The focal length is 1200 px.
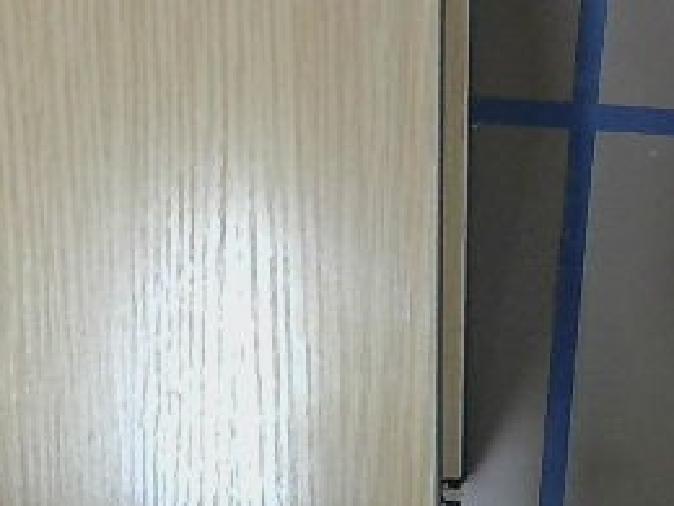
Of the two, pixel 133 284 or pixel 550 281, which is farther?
pixel 550 281

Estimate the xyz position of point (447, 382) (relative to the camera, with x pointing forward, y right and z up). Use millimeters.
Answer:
(425, 39, -46)

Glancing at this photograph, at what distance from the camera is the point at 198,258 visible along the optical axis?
1.358 feet

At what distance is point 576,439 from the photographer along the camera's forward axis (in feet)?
1.517

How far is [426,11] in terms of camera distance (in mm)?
411

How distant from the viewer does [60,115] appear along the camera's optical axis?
41.8cm

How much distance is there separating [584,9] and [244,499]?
22.3 cm

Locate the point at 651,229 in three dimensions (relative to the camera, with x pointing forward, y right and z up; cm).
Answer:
(45.9, 12.2, 1.0)

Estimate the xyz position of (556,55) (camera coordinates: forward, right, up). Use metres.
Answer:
(0.463, 0.084, 0.075)

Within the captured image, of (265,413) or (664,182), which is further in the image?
(664,182)

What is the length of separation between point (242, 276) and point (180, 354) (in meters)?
0.034

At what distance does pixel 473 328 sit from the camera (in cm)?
46.4

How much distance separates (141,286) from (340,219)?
2.78 inches

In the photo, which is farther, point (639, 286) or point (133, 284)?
point (639, 286)

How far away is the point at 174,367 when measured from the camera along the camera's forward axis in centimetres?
41.6

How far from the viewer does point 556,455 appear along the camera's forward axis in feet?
1.520

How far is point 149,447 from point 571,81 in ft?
0.683

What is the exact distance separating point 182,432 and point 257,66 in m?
0.126

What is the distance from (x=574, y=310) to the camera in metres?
0.462

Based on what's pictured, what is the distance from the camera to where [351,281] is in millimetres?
415

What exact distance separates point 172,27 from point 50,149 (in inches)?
2.25
